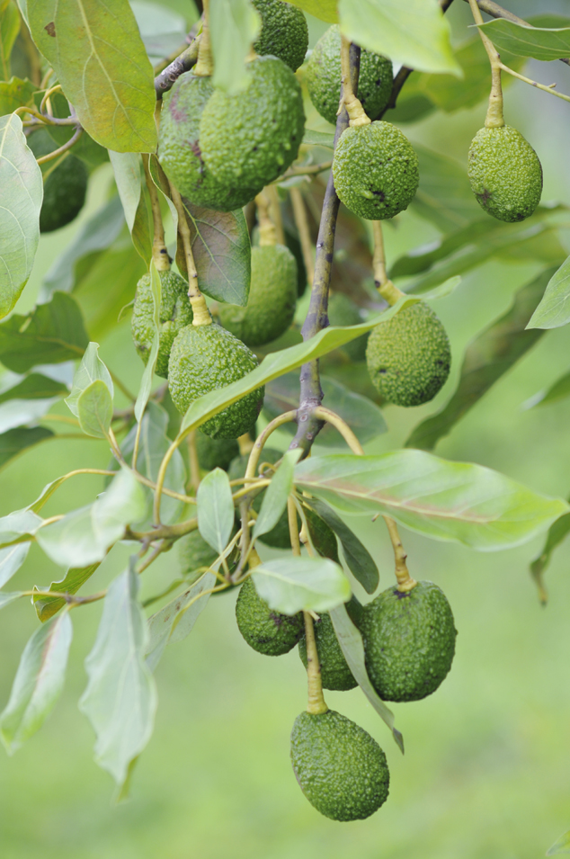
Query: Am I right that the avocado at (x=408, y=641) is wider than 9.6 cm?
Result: No.
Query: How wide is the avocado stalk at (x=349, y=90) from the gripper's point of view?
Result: Somewhere near 0.7 cm.
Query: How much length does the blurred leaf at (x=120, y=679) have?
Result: I make the blurred leaf at (x=120, y=679) about 13.1 cm.
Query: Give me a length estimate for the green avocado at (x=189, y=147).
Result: close to 8.4 cm
